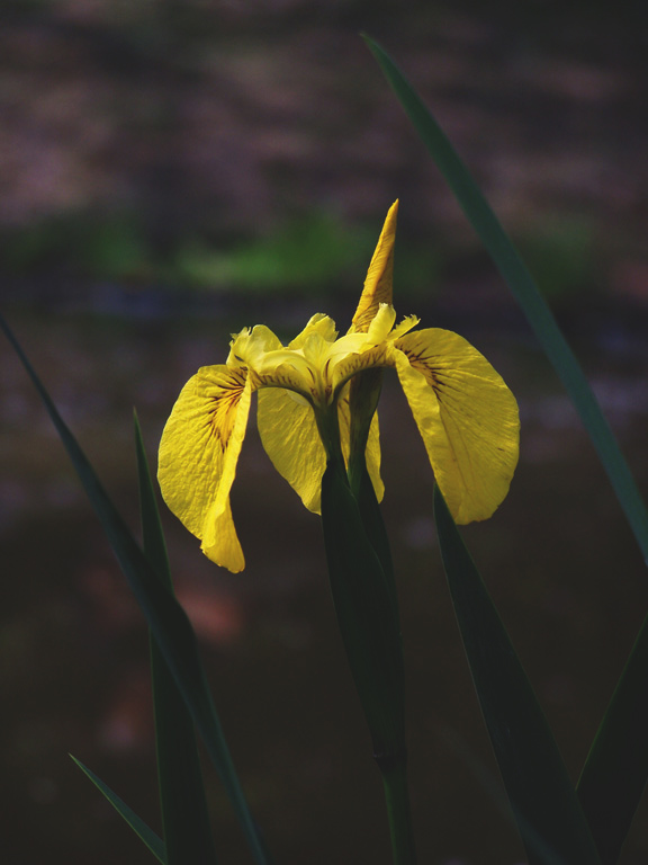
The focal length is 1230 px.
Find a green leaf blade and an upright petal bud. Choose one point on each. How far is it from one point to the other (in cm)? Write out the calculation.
Green leaf blade: at (128, 816), depth ≈ 29.0 cm
Upright petal bud: at (378, 276), depth ≈ 28.4 cm
Offset across the image ≈ 13.9 cm
Depth offset = 29.0 - 28.4 = 0.6 cm
Total distance = √(offset across the image² + depth offset²) = √(13.9² + 0.6²) = 13.9 cm
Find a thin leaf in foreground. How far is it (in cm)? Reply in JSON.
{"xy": [172, 714], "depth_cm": 28.3}
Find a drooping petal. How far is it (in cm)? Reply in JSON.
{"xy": [207, 457], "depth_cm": 28.4}
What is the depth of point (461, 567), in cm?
27.4
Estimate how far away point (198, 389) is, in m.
0.288
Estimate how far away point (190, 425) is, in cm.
28.6
